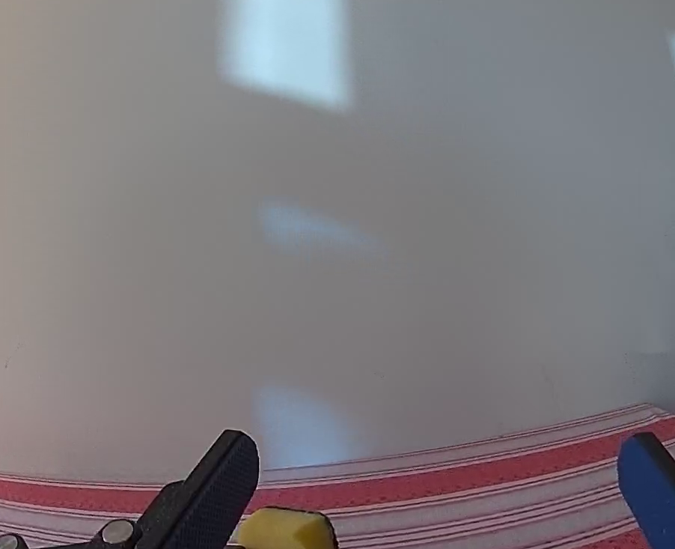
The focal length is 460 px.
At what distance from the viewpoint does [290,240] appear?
441 mm

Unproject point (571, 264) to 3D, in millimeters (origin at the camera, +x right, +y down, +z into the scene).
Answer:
(247, -13, 446)

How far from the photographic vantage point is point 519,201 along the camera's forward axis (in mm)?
443

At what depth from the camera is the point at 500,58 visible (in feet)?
1.434

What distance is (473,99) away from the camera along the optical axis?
1.437 ft

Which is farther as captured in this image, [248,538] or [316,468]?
[316,468]

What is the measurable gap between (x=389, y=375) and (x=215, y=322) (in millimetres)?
181

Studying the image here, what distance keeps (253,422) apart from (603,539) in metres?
0.340

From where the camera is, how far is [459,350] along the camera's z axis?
447mm

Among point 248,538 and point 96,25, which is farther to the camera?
point 96,25

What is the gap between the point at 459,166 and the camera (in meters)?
0.440

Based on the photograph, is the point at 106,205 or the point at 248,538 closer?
the point at 248,538

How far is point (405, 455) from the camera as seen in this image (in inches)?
17.32

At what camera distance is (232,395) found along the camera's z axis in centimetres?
44.8

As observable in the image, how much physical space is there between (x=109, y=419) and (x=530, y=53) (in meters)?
0.611

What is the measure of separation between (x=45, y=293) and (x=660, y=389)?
0.737m

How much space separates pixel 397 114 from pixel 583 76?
228 mm

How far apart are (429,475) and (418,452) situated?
0.060 m

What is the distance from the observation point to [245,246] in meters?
0.441

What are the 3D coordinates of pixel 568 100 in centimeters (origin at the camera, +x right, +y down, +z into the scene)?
(24.7, -19.9, 44.0)

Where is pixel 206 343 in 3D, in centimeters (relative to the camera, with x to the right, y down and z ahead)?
(-13.2, 6.6, 44.5)
